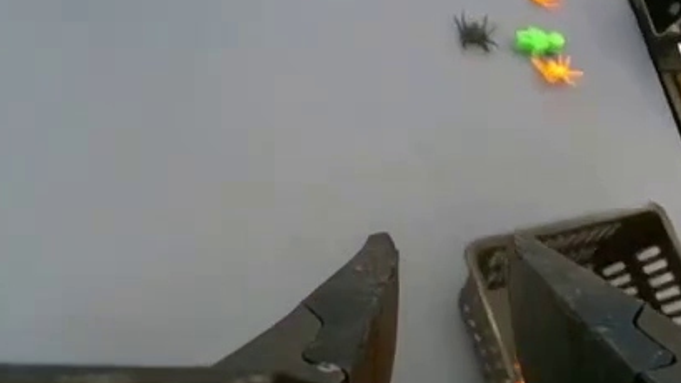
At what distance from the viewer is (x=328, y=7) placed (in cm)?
33.5

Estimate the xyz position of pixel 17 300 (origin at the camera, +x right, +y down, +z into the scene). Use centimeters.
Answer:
(-13.5, 4.5, 23.9)

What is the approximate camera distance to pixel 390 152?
30.1 centimetres

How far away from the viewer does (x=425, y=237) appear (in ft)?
0.93

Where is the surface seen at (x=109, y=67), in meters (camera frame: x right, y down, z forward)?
(-0.121, -0.066, 0.291)

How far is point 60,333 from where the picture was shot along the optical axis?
236 millimetres

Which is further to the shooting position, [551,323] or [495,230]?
[495,230]

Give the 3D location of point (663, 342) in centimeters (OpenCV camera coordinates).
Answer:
(3.7, 1.7, 6.0)

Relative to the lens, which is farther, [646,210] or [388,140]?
[388,140]

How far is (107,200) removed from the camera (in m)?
0.26

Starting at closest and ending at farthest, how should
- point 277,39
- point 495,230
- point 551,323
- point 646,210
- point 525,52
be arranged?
point 551,323 → point 646,210 → point 495,230 → point 277,39 → point 525,52

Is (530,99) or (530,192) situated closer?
(530,192)

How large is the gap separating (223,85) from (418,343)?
0.17 metres

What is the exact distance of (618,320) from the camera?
6.6 centimetres

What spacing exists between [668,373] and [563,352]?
20mm

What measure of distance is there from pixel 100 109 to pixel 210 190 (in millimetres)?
71

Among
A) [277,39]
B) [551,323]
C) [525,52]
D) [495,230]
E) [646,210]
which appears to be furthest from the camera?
[525,52]

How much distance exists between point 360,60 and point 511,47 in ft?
0.36

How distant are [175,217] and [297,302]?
0.232ft

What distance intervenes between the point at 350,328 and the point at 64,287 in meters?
0.21

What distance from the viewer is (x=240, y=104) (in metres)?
0.30

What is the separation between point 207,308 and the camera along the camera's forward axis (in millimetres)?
251

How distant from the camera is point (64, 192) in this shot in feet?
0.85
